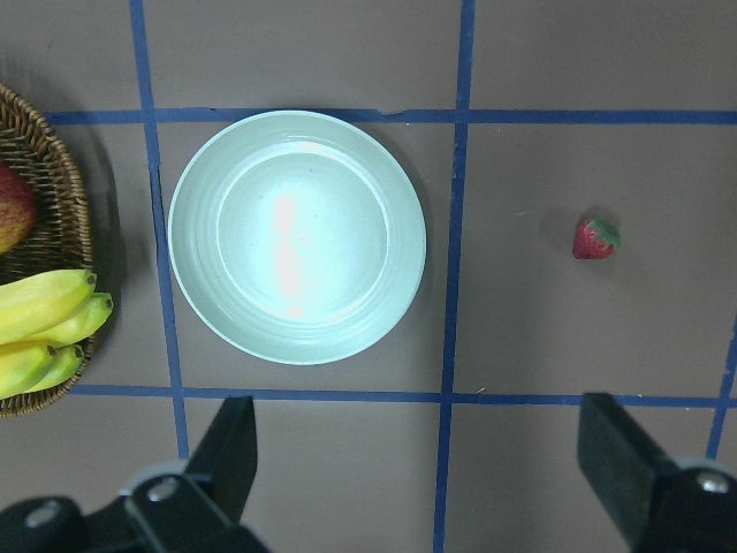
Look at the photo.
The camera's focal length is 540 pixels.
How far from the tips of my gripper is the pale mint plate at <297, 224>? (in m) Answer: 0.286 metres.
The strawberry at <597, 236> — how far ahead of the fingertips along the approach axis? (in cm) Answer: 25.0 centimetres.
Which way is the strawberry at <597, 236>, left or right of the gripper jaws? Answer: Right.
